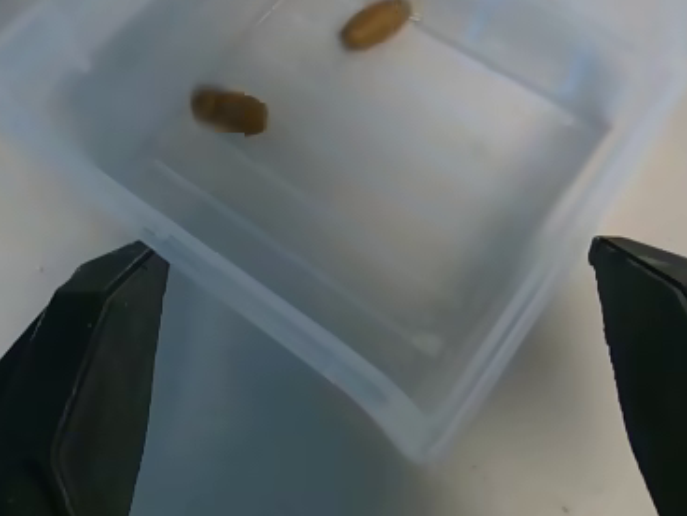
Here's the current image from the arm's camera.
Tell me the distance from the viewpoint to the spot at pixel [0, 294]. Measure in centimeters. Looks like 16.6cm.
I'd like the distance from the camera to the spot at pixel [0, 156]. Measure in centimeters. 18.1cm.
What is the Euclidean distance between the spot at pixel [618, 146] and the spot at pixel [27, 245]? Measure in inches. It comes to 5.4in.
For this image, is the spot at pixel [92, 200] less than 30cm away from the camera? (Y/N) Y
